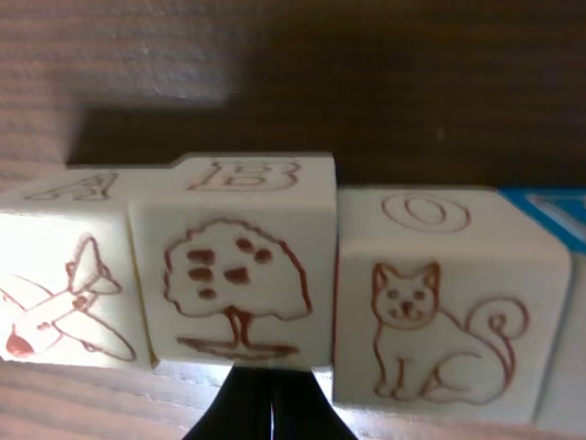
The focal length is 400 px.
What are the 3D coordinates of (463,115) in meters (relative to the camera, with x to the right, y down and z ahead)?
(0.031, -0.019, 0.075)

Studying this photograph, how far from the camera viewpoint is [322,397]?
6.4 cm

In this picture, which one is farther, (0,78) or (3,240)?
(0,78)

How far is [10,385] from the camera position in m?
0.11

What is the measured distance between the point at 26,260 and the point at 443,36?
7.9cm

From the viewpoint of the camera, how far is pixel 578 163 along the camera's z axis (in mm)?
77

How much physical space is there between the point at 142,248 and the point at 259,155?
3.3cm

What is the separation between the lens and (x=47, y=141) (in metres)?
0.08

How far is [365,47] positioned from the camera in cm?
7.2

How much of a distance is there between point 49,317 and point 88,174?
2.9cm

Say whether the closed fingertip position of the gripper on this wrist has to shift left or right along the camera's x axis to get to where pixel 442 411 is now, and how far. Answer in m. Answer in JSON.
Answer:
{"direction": "right", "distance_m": 0.030}

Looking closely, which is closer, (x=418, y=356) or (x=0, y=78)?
(x=418, y=356)

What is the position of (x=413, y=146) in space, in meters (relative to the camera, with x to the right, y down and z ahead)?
(0.023, -0.014, 0.078)

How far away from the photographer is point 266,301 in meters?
0.06

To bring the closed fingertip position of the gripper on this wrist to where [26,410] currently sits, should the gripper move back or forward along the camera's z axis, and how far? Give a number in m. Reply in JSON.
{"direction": "forward", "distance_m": 0.018}

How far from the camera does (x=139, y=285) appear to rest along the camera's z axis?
5.9cm

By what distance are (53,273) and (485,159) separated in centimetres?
7.9

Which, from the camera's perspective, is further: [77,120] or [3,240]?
[77,120]

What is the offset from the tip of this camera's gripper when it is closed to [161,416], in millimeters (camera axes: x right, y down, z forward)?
(-30, 21, 14)

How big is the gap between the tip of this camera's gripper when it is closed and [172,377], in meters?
0.03

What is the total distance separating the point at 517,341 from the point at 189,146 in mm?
66

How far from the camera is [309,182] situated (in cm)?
6.2

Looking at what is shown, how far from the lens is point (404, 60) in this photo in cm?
7.3

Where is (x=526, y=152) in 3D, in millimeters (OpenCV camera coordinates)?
(43, -13, 77)
